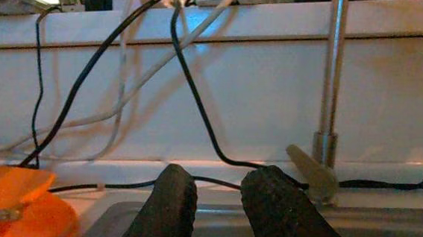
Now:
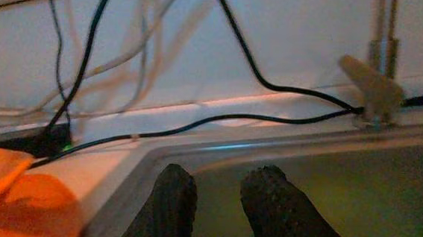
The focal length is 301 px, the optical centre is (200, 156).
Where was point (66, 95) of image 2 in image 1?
[39, 140]
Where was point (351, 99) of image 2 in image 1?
[296, 178]
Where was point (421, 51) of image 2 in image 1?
[356, 142]
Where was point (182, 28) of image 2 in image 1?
[157, 96]
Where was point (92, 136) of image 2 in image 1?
[59, 180]
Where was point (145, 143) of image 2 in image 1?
[110, 194]
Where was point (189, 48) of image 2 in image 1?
[161, 113]
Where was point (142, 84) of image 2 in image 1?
[114, 138]
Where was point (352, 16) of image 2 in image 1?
[302, 108]
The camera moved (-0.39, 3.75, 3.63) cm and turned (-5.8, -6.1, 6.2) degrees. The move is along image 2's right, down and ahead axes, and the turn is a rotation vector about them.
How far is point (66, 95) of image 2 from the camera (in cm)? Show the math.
Same point in image 1: (39, 140)
Lens distortion: small
With the camera's turn undone = (39, 140) rotated by (5.8, 6.1, -6.2) degrees = (75, 126)
Parallax in y = 126 − 95 = 31 px
Pixels from centre = 126 − 156 = -30 px
Depth = (focal length × move down − pixels from centre × move ahead) ÷ parallax = (301 × 3.75 − (-30) × 3.63) ÷ 31 = (1128.75 − (-108.9)) ÷ 31 = 1237.65 ÷ 31 = 39.9 cm
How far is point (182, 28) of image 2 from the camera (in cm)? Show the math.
Same point in image 1: (157, 96)
Lens distortion: small
With the camera's turn undone = (157, 96) rotated by (5.8, 6.1, -6.2) degrees = (181, 68)
Parallax in y = 68 − 28 = 40 px
Pixels from centre = 68 − 156 = -88 px
Depth = (focal length × move down − pixels from centre × move ahead) ÷ parallax = (301 × 3.75 − (-88) × 3.63) ÷ 40 = (1128.75 − (-319.44)) ÷ 40 = 1448.19 ÷ 40 = 36.2 cm
